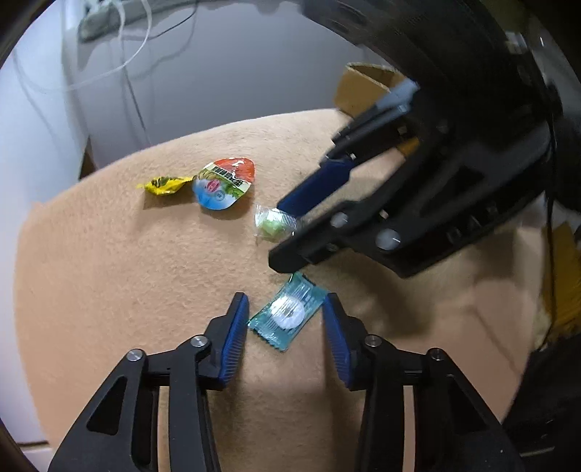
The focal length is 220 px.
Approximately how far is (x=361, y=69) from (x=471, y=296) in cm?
29.2

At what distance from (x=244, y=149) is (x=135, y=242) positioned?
0.119 metres

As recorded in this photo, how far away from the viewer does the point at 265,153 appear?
18.6 centimetres

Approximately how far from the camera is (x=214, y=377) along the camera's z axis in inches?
2.51

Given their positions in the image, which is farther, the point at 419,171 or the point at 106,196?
the point at 106,196

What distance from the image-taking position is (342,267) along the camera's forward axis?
14.5cm

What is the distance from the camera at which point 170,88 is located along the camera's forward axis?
15.85 inches

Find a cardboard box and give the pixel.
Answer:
(363,87)

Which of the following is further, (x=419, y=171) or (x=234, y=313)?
(x=234, y=313)

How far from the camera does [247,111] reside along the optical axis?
591 millimetres

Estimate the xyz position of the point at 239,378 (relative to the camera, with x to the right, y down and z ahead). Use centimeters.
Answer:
(-2.5, 7.4, 10.3)

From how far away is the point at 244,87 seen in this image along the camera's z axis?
51.0 centimetres

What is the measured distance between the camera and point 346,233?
84 mm

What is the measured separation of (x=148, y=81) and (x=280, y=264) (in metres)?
0.561

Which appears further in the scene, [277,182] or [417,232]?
[277,182]

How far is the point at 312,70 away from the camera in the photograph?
548 millimetres

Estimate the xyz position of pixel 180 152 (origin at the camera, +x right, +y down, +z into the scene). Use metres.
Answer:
(-0.094, -0.078, 0.171)

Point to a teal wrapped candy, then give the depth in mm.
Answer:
[287, 312], 117 mm

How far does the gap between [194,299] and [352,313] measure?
0.316ft

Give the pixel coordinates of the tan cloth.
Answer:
(109, 272)
